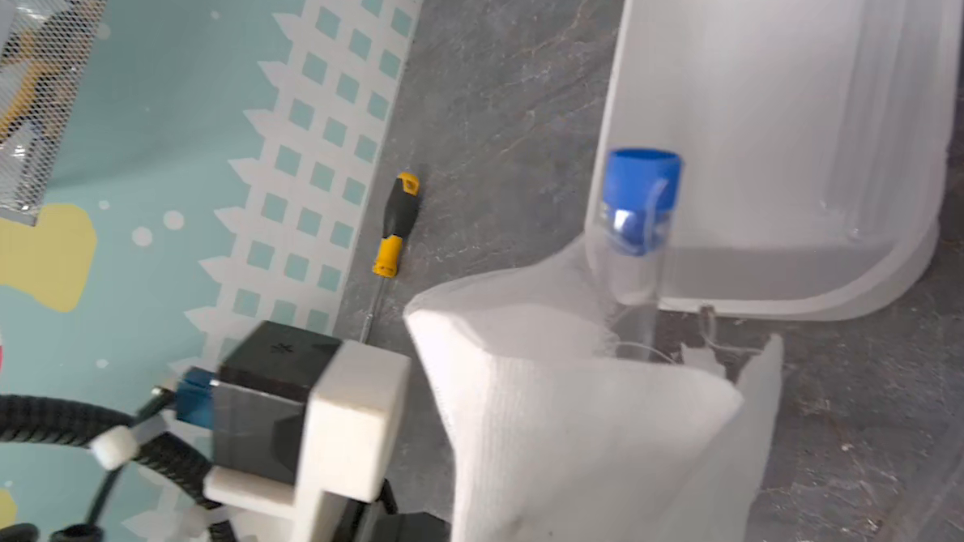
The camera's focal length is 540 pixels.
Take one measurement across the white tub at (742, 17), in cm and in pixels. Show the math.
Physical size ≈ 17.5 cm
Edge pixels: (615, 55), (955, 87)
Size in the image = √((955 - 615)² + (87 - 55)²) = 342 px
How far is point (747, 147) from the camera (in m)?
0.332
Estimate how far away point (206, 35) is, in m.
0.636
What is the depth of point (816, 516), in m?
0.265
